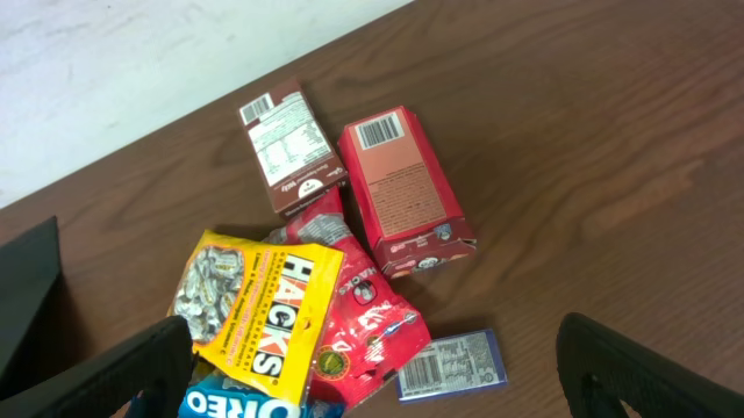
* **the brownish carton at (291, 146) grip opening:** 7.0 centimetres.
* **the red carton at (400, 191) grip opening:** 8.0 centimetres.
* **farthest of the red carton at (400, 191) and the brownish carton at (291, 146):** The brownish carton.
